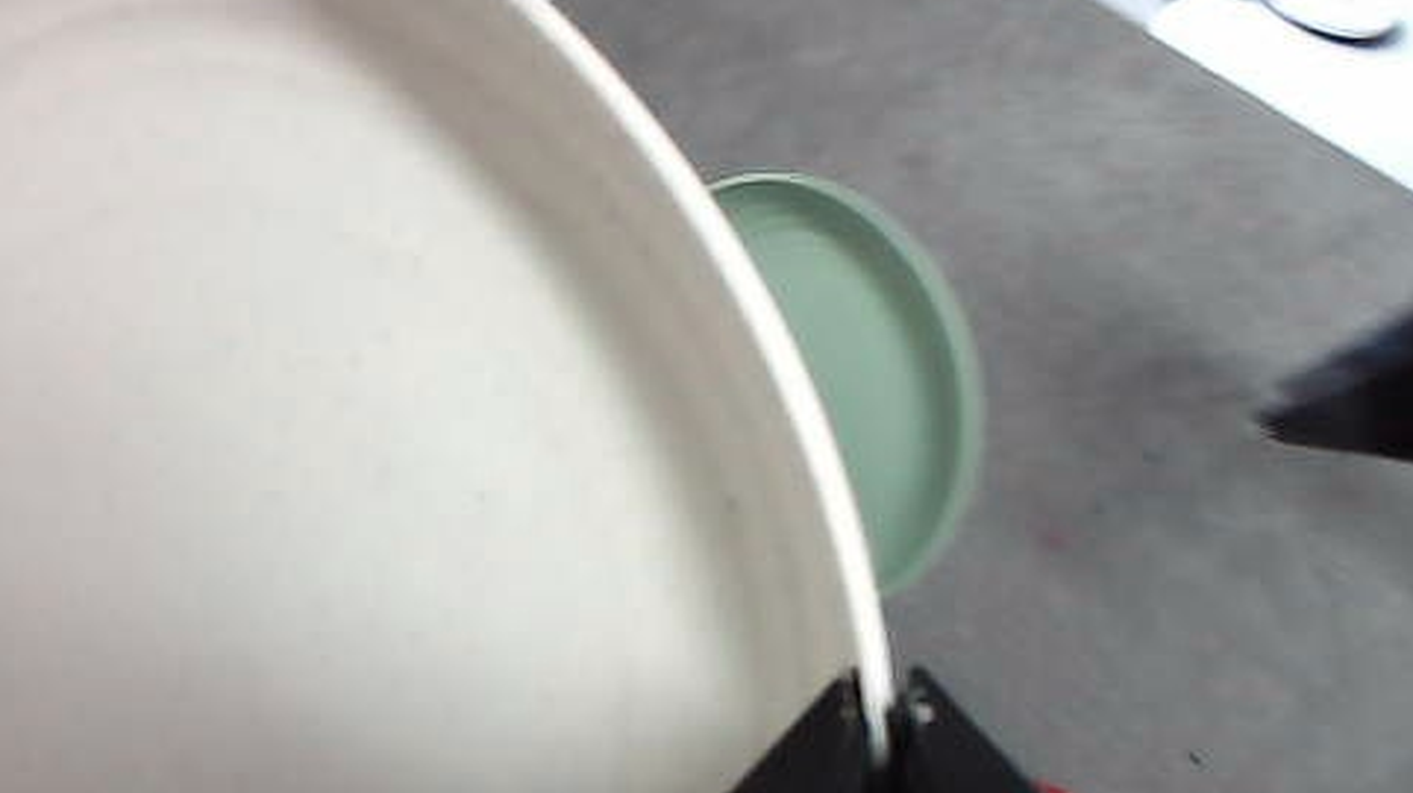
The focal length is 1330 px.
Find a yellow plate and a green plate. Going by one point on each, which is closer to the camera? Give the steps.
Yellow plate: at (301, 412), depth ≈ 16.1 cm
Green plate: at (876, 371), depth ≈ 58.2 cm
Depths: 16.1 < 58.2
Closer: yellow plate
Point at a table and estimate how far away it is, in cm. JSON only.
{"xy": [1244, 562], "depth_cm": 71.0}
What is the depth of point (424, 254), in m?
0.16
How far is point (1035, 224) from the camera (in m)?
0.87
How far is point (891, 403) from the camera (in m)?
0.58
